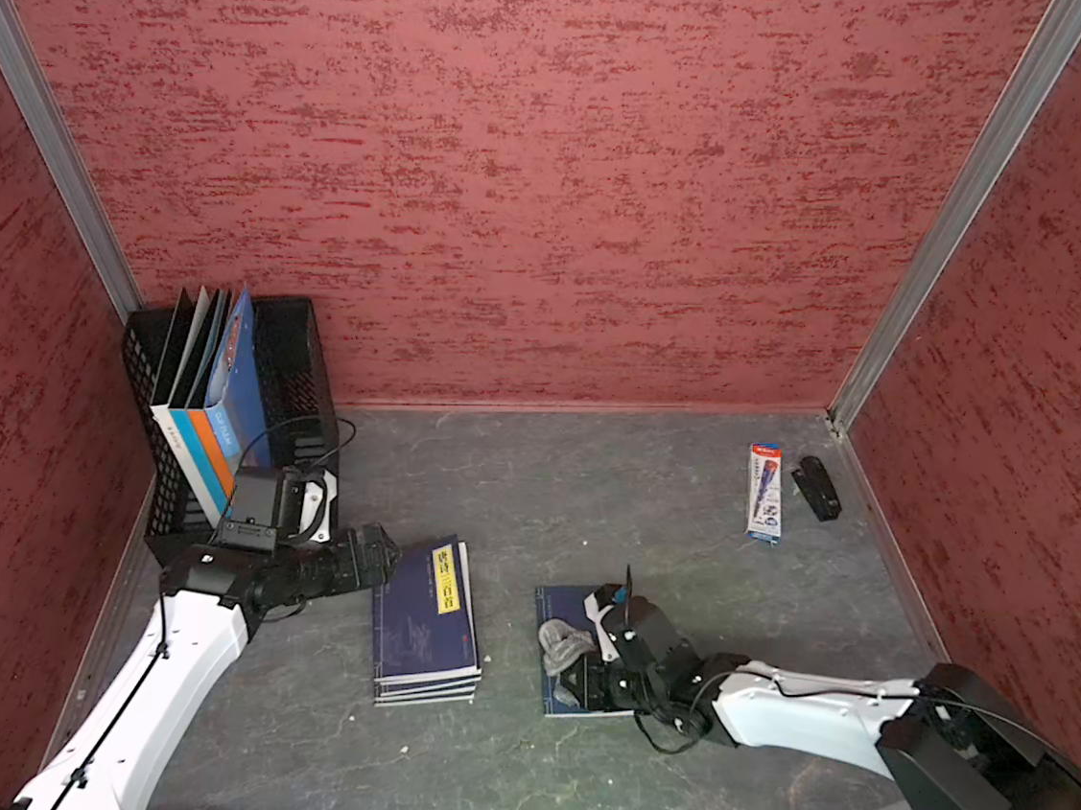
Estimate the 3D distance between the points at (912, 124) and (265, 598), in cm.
96.0
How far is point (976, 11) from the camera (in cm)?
78.8
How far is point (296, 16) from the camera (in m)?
0.781
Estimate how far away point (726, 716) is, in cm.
63.0
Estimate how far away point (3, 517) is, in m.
0.817
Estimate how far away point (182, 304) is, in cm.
94.2
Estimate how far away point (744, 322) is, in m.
1.114
